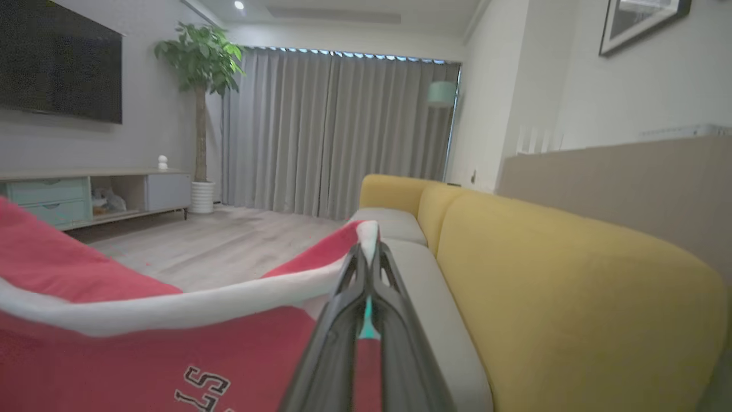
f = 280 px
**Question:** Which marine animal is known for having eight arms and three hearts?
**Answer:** The octopus

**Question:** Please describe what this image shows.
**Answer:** A gripper holds a red fabric item with a white border in a living room furnished with a yellow and grey sofa, a wall-mounted screen, a low cabinet, a potted tree and closed grey curtains.

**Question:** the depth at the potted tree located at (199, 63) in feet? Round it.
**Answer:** 9 ft.

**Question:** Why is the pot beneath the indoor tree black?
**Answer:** The pot beneath the tree is white, not black.

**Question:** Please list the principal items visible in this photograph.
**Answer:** Sofa, red and white fabric, gripper, curtains, potted tree, television, low cabinet, lamp, framed picture

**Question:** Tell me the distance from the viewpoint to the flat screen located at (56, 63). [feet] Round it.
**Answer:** Approximately 6 ft.

